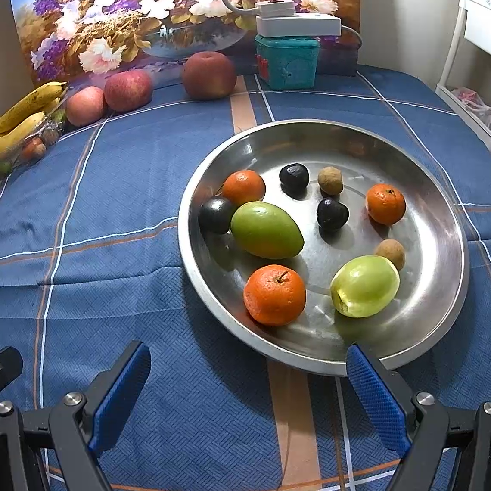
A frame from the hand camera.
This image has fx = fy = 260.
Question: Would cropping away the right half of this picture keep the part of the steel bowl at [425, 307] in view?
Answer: no

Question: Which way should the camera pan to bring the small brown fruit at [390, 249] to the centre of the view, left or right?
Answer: right

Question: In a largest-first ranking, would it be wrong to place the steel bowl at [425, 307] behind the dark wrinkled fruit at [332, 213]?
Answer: yes

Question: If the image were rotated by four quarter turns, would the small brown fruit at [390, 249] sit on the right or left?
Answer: right

